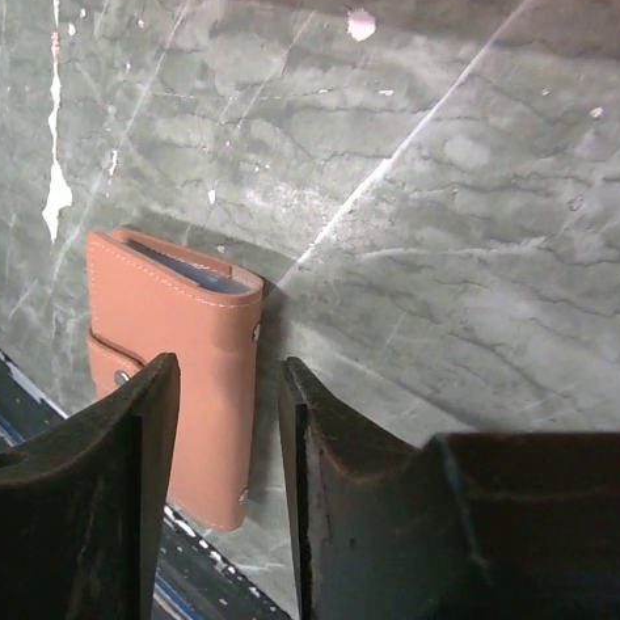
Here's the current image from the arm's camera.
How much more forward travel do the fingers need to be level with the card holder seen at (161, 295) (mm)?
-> 27 mm
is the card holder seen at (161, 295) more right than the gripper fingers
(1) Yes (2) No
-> (2)
